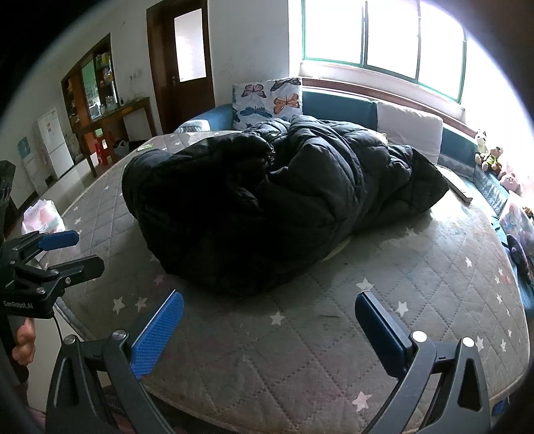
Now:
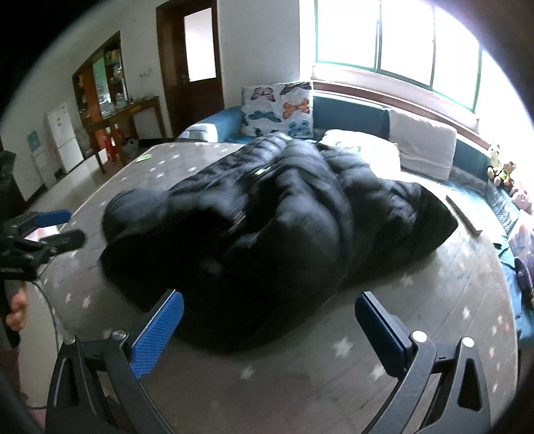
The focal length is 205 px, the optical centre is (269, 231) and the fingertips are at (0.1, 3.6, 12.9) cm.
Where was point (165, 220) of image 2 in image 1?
[207, 149]
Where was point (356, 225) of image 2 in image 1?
[363, 171]
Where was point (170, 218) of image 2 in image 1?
[213, 146]
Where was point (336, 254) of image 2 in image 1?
[352, 188]
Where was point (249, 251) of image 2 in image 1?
[277, 183]
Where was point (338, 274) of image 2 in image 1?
[354, 211]
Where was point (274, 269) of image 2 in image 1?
[298, 201]
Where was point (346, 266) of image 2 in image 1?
[359, 204]
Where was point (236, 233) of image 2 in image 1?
[266, 169]
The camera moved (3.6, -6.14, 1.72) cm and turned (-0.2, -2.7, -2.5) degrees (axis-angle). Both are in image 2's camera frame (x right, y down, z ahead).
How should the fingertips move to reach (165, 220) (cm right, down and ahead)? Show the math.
Same point in image 1: (207, 149)
Lens distortion: too large to triangulate
Depth by eye ≈ 14.0 cm
Right of the camera ≈ -7.8 cm
Down from the camera ≈ -0.8 cm
Offset = (right, down, depth) − fingertips = (-7.8, -0.8, 14.0) − (0.1, 3.6, 12.9) = (-7.9, -4.4, 1.1) cm
Is that point where the fingertips would close? no
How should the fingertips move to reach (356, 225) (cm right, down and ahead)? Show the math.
Same point in image 1: (363, 171)
Lens distortion: too large to triangulate
Depth by eye ≈ 19.1 cm
Right of the camera ≈ 8.7 cm
Down from the camera ≈ -0.6 cm
Offset = (right, down, depth) − fingertips = (8.7, -0.6, 19.1) − (0.1, 3.6, 12.9) = (8.6, -4.2, 6.2) cm
Is that point where the fingertips would close? no
